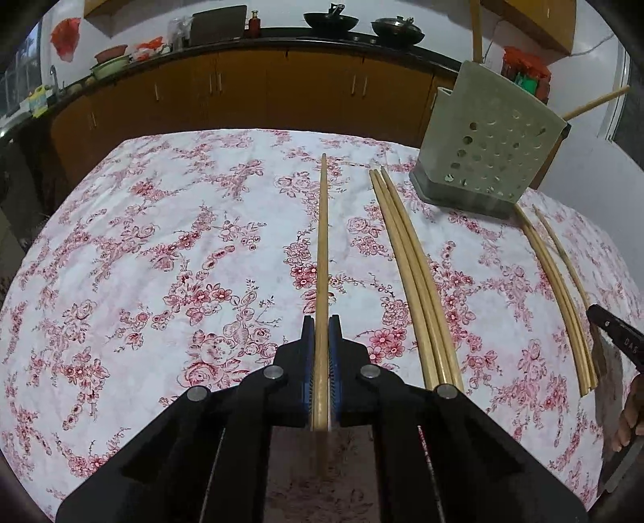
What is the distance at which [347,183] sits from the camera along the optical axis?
227mm

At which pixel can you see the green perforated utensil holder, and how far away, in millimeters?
(487, 157), 178 millimeters

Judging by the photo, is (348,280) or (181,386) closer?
(181,386)

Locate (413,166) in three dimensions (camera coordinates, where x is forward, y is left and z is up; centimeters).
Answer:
(27.0, -11.2, 11.5)

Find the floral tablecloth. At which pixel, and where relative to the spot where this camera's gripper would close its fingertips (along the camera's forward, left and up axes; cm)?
[161, 262], offset (1.7, 11.1, 3.4)

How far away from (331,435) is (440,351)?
0.076m

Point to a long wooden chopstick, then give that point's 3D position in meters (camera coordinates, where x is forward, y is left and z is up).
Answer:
(322, 241), at (0.170, -0.001, 0.013)

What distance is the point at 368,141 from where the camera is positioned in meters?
0.300

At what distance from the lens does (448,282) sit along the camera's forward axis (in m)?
0.164

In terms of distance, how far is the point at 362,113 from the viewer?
1.163 metres

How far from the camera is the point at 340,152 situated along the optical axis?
0.881 ft

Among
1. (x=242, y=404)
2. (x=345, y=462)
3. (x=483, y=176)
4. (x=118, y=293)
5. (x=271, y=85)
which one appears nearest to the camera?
(x=242, y=404)

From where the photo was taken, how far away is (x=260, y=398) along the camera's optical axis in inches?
2.50

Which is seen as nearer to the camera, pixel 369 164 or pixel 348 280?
pixel 348 280

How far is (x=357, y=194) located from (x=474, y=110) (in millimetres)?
131

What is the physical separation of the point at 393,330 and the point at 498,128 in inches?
7.53

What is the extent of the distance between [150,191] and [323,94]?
121.3 cm

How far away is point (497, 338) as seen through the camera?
136mm

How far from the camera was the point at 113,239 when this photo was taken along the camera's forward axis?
15.4 cm

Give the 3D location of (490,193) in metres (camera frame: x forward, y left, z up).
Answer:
(0.210, -0.177, 0.071)
